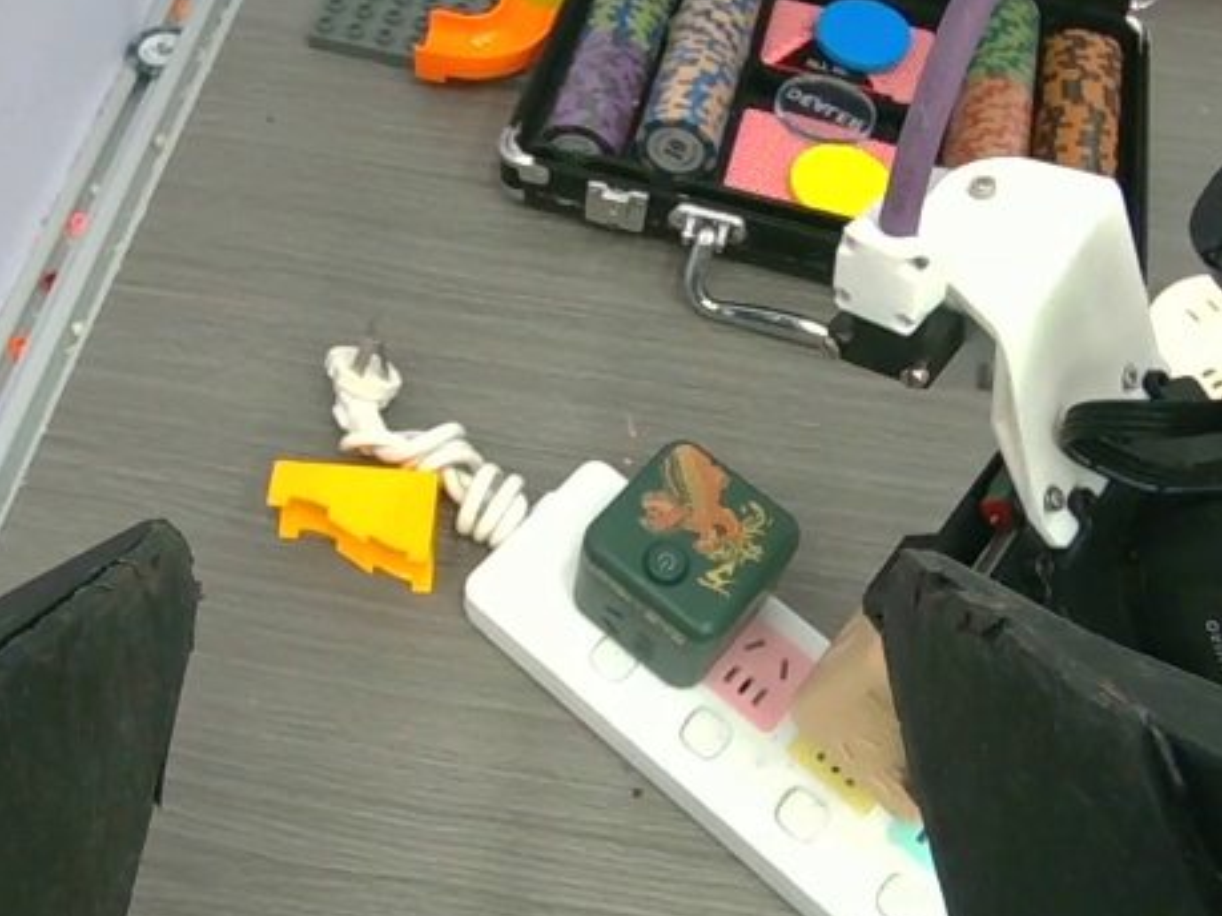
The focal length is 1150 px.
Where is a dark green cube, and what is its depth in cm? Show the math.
Location: (693, 541)
Edges: (615, 641), (742, 480)
Size in pixels = √((742 − 615)² + (641 − 480)²) = 205 px
Real size ≈ 7.2 cm
Depth = focal length × real size ÷ size in pixels = 1150 × 7.2 ÷ 205 = 40.4 cm
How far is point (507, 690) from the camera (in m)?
0.44
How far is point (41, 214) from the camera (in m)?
0.59
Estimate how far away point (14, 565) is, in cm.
45.2
